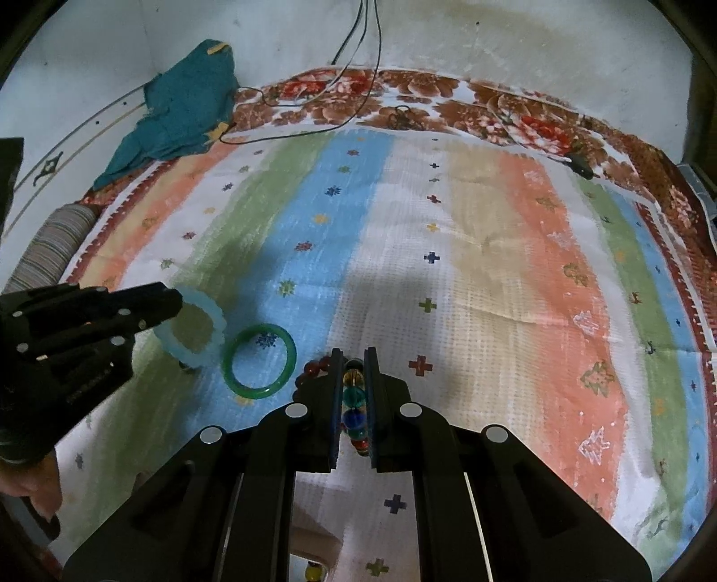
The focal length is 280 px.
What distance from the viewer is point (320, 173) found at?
0.404 m

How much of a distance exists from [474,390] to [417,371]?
51 mm

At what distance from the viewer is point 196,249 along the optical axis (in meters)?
0.322

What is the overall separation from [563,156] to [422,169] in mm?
385

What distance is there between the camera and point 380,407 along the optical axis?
0.076 meters

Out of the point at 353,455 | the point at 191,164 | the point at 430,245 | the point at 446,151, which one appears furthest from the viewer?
the point at 191,164

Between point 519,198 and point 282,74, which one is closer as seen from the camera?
point 519,198

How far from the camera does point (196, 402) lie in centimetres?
20.7

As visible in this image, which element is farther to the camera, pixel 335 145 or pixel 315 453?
pixel 335 145

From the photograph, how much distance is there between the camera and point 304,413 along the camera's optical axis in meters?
0.071

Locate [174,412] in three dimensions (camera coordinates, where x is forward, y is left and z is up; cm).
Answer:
(19.8, 17.1, -11.1)

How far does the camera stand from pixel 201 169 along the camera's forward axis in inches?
18.32

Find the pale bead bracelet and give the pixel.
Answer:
(210,313)

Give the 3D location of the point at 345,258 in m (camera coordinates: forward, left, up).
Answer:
(0.293, 0.013, 0.036)

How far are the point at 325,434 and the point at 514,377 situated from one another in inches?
7.88

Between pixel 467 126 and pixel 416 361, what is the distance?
545 mm

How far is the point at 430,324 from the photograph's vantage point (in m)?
0.240

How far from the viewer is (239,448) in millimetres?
61
